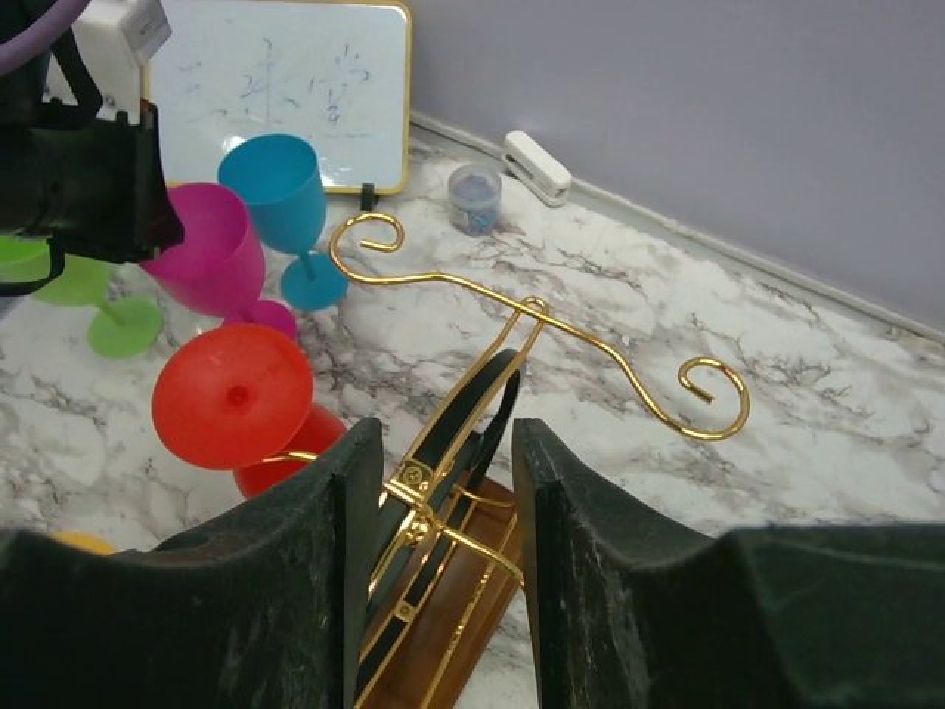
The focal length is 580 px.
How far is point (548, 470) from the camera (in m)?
0.10
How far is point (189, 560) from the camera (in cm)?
6.3
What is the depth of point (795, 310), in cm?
62.8
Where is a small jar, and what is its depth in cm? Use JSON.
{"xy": [474, 183], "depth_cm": 63.5}
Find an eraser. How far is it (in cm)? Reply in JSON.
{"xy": [526, 158], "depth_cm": 68.2}
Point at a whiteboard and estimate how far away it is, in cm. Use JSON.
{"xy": [244, 70], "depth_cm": 64.7}
